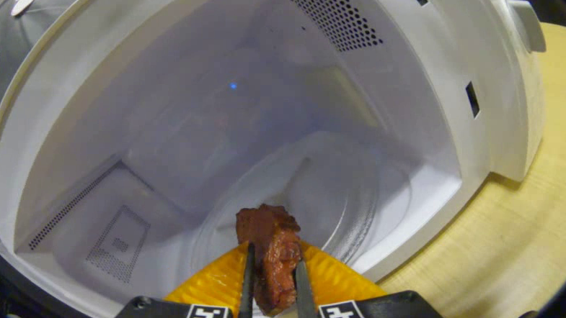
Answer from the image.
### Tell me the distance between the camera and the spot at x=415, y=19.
7 centimeters

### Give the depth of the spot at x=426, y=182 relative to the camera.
15 centimeters

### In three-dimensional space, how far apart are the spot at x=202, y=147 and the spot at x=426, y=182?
31 centimeters

